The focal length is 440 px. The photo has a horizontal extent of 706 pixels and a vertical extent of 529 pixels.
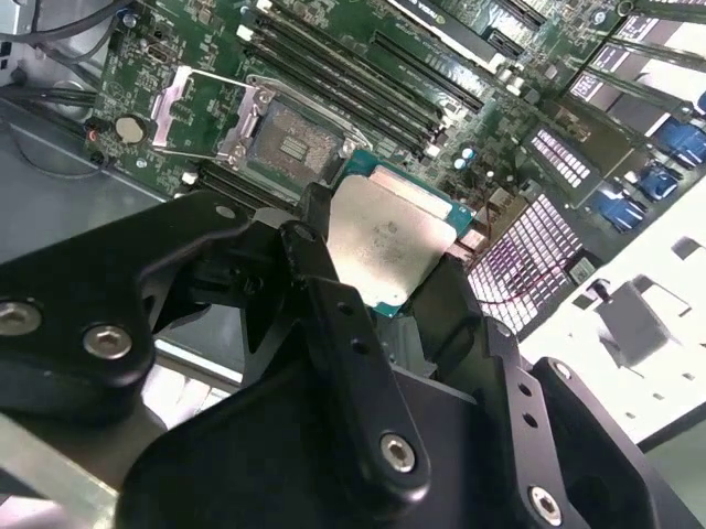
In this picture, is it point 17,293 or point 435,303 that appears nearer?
point 17,293

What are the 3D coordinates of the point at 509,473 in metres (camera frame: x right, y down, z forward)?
(0.026, 0.034, 0.070)

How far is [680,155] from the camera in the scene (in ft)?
0.66

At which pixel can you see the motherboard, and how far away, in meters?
[166, 49], 0.298 meters

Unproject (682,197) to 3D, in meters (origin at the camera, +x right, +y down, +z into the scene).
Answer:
(0.142, -0.028, 0.185)

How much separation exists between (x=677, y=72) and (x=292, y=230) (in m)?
0.33

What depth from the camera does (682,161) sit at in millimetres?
203

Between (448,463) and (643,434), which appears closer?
(448,463)

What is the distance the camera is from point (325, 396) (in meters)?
0.07

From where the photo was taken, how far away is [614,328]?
30.4 centimetres

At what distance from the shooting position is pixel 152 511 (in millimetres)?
50

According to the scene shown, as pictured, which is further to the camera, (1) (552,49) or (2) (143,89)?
(2) (143,89)

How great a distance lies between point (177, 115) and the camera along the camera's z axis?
1.062 feet

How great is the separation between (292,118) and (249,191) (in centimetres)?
7.0

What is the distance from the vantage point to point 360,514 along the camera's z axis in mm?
58

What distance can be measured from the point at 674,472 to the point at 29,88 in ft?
7.52

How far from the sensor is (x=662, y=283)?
1.299 feet

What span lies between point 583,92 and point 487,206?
0.10m
